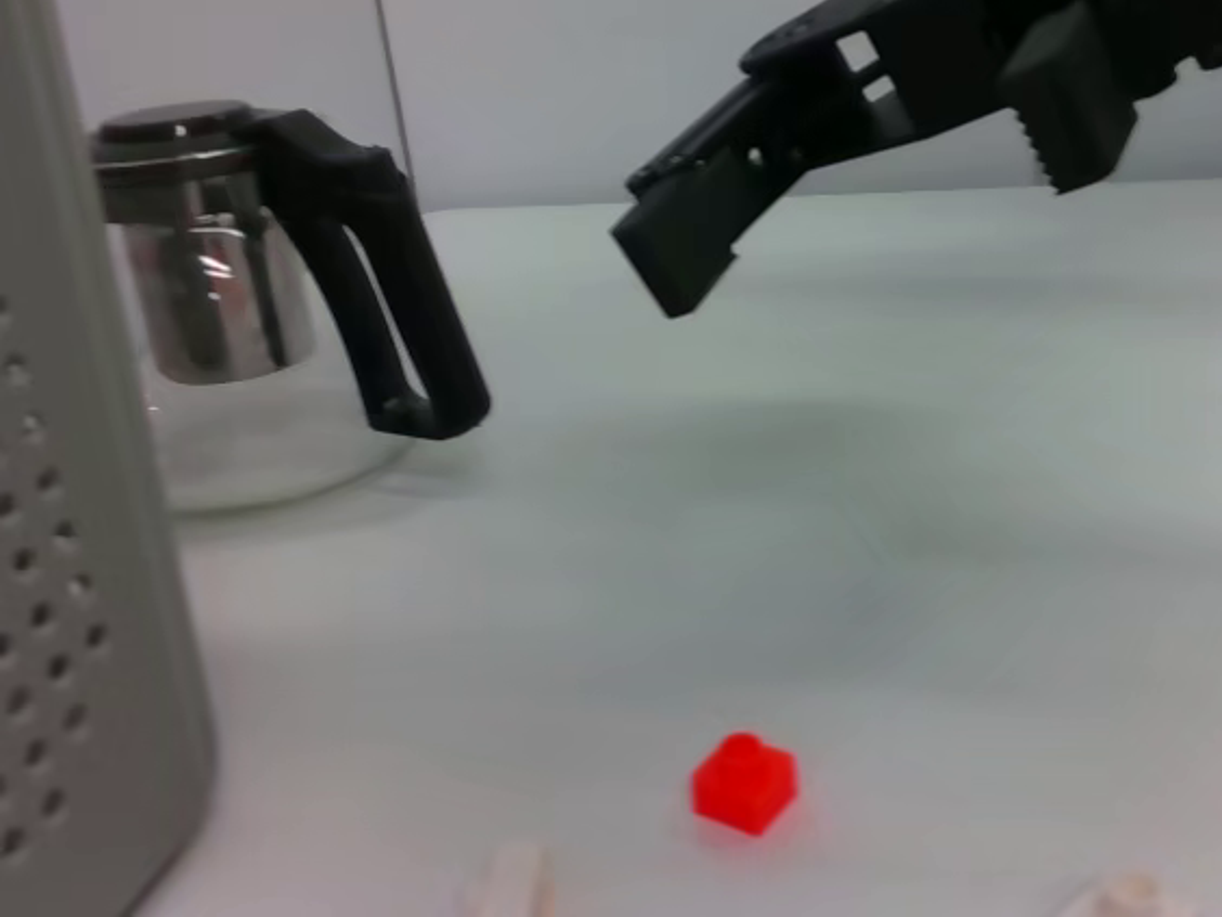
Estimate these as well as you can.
The estimated width of the small red block at (x=744, y=783) is 2.0cm.
The scene depth at the small red block at (x=744, y=783) is 26.1cm.
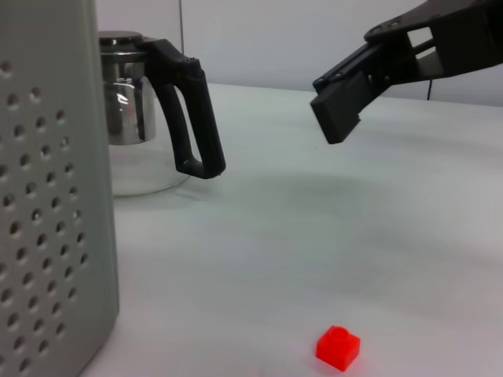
The scene depth at the grey-green storage bin at (x=48, y=204) is 17.4cm.
